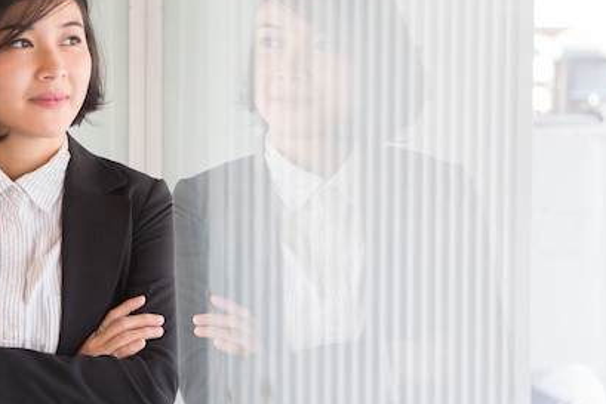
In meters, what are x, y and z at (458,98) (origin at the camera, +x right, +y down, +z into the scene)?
(0.29, -0.19, 1.95)

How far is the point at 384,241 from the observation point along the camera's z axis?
2.05m

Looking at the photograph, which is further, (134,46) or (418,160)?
(134,46)

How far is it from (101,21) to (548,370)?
1689 mm

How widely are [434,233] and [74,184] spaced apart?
75cm

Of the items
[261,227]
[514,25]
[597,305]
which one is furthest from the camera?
[597,305]

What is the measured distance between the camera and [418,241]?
2.02m

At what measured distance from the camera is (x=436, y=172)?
1.99 meters

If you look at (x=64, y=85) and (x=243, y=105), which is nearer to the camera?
(x=64, y=85)

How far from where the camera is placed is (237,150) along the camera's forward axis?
7.68 ft

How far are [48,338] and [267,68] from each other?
3.06ft

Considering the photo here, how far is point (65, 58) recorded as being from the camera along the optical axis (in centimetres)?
149

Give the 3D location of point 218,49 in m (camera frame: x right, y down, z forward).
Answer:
(-0.19, -0.35, 2.37)

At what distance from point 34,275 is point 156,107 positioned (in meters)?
1.14

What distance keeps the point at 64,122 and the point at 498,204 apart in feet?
2.77

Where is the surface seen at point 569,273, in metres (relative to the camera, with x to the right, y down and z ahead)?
(0.78, 0.21, 3.06)

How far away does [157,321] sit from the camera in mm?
1541

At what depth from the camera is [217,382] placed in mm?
2392

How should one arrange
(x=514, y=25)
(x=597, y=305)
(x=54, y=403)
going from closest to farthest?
(x=54, y=403), (x=514, y=25), (x=597, y=305)

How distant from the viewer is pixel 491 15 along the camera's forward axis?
6.31 ft

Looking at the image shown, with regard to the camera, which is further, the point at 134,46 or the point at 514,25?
the point at 134,46

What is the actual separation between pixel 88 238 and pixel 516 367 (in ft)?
2.90

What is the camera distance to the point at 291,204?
7.23 ft
